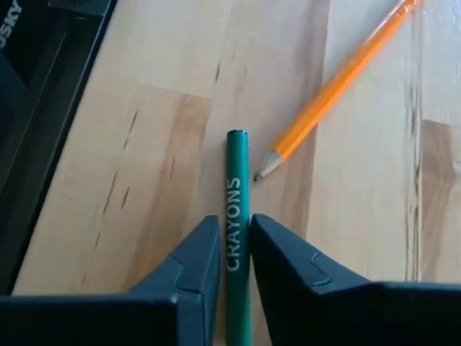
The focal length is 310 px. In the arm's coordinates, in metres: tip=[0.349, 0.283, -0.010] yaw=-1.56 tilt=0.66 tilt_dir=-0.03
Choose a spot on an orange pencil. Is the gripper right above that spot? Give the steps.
Orange pencil: at (338, 81)
Where the gripper would land: (235, 227)
Gap right in the image ≈ 0.034 m
Gap up in the image ≈ 0.047 m
Image right, in the arm's axes = (cos(yaw), sin(yaw)) = (cos(-1.56), sin(-1.56)) = (0.011, -1.000)
Image up, in the arm's axes = (-sin(yaw), cos(yaw)) = (1.000, 0.011)
Move = gap right × image right + gap up × image up = 0.034 × (0.011, -1.000) + 0.047 × (1.000, 0.011) = (0.047, -0.033) m
Target = tip + move = (0.349, 0.283) + (0.047, -0.033) = (0.396, 0.250) m
Length of the move = √(0.047² + (-0.033)²) = 0.057 m
Lined up (within 0.02 m)? 0.057 ≥ 0.02, so no
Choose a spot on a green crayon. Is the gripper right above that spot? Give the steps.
Green crayon: at (236, 193)
Where the gripper would land: (235, 227)
Gap right in the image ≈ -0.002 m
Gap up in the image ≈ 0.006 m
Image right, in the arm's axes = (cos(yaw), sin(yaw)) = (cos(-1.56), sin(-1.56)) = (0.011, -1.000)
Image up, in the arm's axes = (-sin(yaw), cos(yaw)) = (1.000, 0.011)
Move = gap right × image right + gap up × image up = -0.002 × (0.011, -1.000) + 0.006 × (1.000, 0.011) = (0.006, 0.002) m
Target = tip + move = (0.349, 0.283) + (0.006, 0.002) = (0.355, 0.285) m
Length of the move = √(0.006² + 0.002²) = 0.006 m
Lined up (within 0.02 m)? 0.006 < 0.02, so yes
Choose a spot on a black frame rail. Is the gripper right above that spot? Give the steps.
Black frame rail: at (56, 144)
Where the gripper would land: (235, 227)
Gap right in the image ≈ -0.058 m
Gap up in the image ≈ 0.023 m
Image right, in the arm's axes = (cos(yaw), sin(yaw)) = (cos(-1.56), sin(-1.56)) = (0.011, -1.000)
Image up, in the arm's axes = (-sin(yaw), cos(yaw)) = (1.000, 0.011)
Move = gap right × image right + gap up × image up = -0.058 × (0.011, -1.000) + 0.023 × (1.000, 0.011) = (0.022, 0.058) m
Target = tip + move = (0.349, 0.283) + (0.022, 0.058) = (0.371, 0.341) m
Length of the move = √(0.022² + 0.058²) = 0.062 m
Lined up (within 0.02 m)? 0.062 ≥ 0.02, so no
